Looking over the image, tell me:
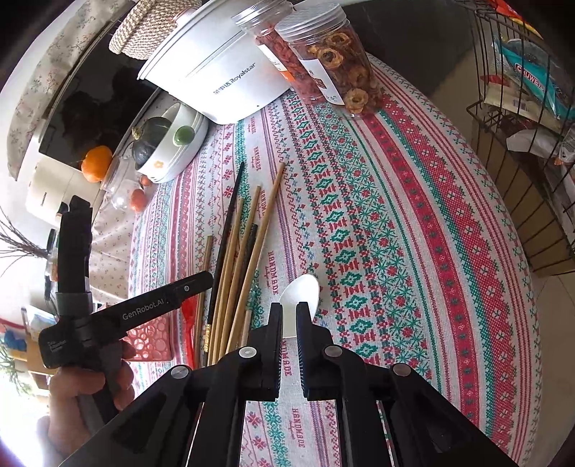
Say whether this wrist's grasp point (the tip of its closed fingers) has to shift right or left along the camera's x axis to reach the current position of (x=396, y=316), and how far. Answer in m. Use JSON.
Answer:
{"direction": "right", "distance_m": 0.070}

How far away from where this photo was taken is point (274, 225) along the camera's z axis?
208 millimetres

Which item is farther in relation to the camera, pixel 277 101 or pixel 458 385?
pixel 277 101

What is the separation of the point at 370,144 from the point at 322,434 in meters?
0.25

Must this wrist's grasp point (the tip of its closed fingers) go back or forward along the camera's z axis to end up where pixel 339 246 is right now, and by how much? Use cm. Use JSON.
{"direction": "forward", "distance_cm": 3.9}

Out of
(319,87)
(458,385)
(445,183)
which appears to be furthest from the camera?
(319,87)

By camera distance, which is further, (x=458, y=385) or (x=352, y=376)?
(x=458, y=385)

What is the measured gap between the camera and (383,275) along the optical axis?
0.471 feet

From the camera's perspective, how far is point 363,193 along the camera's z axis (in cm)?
16.7

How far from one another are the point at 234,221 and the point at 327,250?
11.9 cm

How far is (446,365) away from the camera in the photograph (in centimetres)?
10.1

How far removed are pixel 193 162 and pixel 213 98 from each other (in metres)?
0.14

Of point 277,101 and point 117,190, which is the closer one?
point 277,101

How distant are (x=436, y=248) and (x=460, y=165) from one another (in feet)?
0.24

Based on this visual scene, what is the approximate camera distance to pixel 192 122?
29.3 cm

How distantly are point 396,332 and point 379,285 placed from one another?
0.115 ft

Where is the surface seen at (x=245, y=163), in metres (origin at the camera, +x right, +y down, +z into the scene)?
(-0.054, -0.110, 0.256)

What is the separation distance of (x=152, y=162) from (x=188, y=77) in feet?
0.53

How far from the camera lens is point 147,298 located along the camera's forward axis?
0.13 meters

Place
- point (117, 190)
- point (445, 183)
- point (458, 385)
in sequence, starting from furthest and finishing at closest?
point (117, 190), point (445, 183), point (458, 385)

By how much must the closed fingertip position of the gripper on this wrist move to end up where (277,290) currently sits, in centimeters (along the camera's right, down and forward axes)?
(-1.1, -0.4, 5.9)

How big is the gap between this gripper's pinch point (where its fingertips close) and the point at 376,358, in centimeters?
6.8

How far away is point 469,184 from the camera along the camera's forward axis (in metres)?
0.12

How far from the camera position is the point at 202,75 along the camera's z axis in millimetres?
184

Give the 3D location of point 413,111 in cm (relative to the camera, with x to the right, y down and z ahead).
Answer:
(11.7, -13.3, 15.3)

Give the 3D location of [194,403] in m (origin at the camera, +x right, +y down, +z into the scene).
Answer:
(-0.035, 0.055, 0.062)

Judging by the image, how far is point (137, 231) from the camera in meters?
0.41
